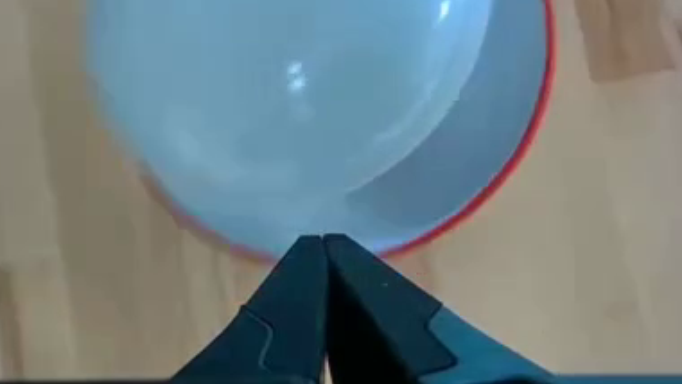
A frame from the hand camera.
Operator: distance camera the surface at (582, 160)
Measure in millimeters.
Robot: 283 millimeters
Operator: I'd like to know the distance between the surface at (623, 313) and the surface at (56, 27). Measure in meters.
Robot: 0.32 meters
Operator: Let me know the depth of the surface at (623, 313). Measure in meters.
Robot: 0.28 meters
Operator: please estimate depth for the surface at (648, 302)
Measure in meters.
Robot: 0.28 meters
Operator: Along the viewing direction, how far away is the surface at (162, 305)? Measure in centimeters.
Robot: 30 centimeters
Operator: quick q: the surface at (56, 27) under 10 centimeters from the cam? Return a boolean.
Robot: False
